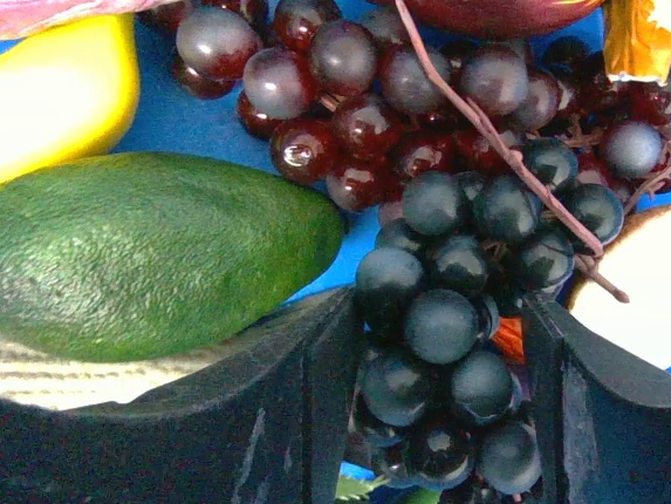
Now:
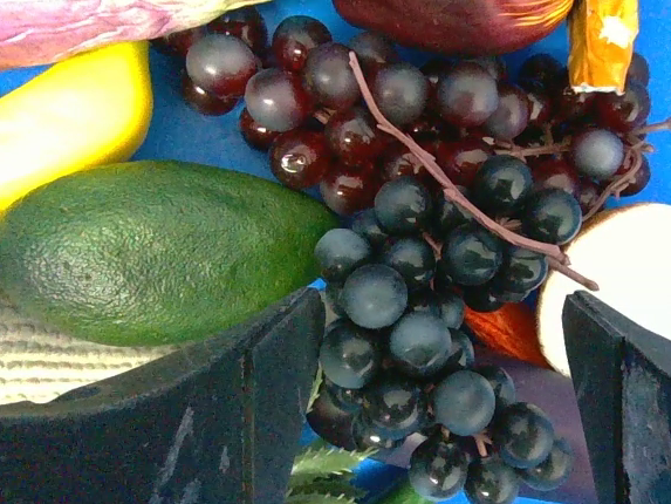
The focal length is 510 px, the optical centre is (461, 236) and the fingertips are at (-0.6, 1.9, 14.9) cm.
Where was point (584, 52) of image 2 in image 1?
[626, 36]
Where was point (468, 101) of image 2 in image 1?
[496, 89]
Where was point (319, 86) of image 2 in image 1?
[327, 68]
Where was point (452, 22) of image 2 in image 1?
out of view
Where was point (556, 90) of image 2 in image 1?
[587, 78]
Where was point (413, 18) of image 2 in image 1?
out of view
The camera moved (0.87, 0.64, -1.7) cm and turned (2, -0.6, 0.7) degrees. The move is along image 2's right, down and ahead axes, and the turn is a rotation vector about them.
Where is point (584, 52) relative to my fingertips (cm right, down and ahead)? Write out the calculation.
In image 1: (626, 36)
Lens distortion: small
Corrected for the turn = (626, 36) rotated by (-2, 0.6, -0.7) degrees = (627, 54)
Shift in x = 627 − 584 = 43 px
Pixels from centre = 627 − 461 = 166 px
Depth = (focal length × move right − pixels from centre × move ahead) / shift = (510 × 0.87 − 166 × (-1.7)) / 43 = (443.7 − (-282.2)) / 43 = 725.9 / 43 = 16.9 cm
Right of the camera = (x − centre x) × depth / focal length = (584 − 461) × 16.9 / 510 = 4.1 cm
Down from the camera = (y − centre y) × depth / focal length = (52 − 236) × 16.9 / 510 = -6.1 cm
From the fingertips = (right, down, depth) − fingertips = (4.1, -6.1, 16.9) − (-0.6, 1.9, 14.9) = (4.7, -8.0, 2.0) cm
Is that point where the fingertips would close? no
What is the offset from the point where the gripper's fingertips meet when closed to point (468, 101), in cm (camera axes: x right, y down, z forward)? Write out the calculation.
In image 1: (496, 89)
Lens distortion: small
Corrected for the turn = (496, 89) rotated by (-2, 0.6, -0.7) degrees = (499, 108)
Shift in x = 499 − 468 = 31 px
Pixels from centre = 499 − 461 = 38 px
Depth = (focal length × move right − pixels from centre × move ahead) / shift = (510 × 0.87 − 38 × (-1.7)) / 31 = (443.7 − (-64.6)) / 31 = 508.3 / 31 = 16.4 cm
Right of the camera = (x − centre x) × depth / focal length = (468 − 461) × 16.4 / 510 = 0.2 cm
Down from the camera = (y − centre y) × depth / focal length = (101 − 236) × 16.4 / 510 = -4.3 cm
From the fingertips = (right, down, depth) − fingertips = (0.2, -4.3, 16.4) − (-0.6, 1.9, 14.9) = (0.8, -6.2, 1.5) cm
Is that point where the fingertips would close? no
